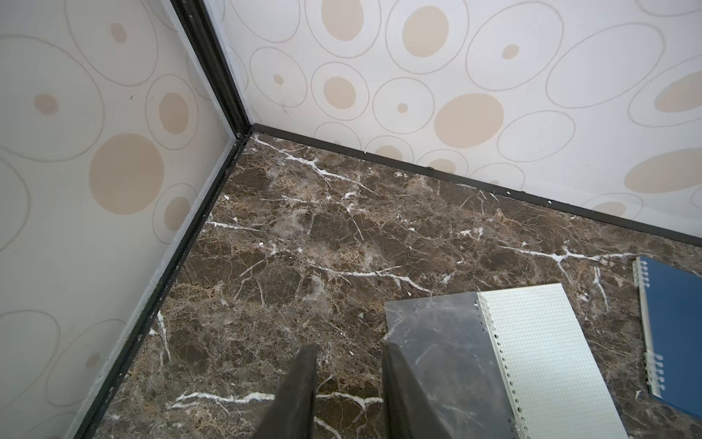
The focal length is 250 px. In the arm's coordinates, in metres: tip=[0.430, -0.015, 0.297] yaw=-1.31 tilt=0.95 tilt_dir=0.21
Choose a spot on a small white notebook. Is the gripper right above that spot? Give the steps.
Small white notebook: at (539, 342)
Spot straight below the gripper: (333, 356)
Gap right in the picture: about 0.311 m
Gap up in the picture: about 0.016 m
Picture right, in the arm's axes = (cos(yaw), sin(yaw)) = (cos(-1.31), sin(-1.31)) = (0.258, -0.966)
Picture up, in the arm's axes = (-sin(yaw), cos(yaw)) = (0.966, 0.258)
Move = gap right * picture right + gap up * picture up = 0.311 * (0.258, -0.966) + 0.016 * (0.966, 0.258) = (0.096, -0.296) m
New position = tip + move = (0.430, -0.015) + (0.096, -0.296) = (0.526, -0.311) m
Length of the move = sqrt(0.096^2 + (-0.296)^2) = 0.311 m
Lined up (within 0.02 m)? 0.311 >= 0.02, so no
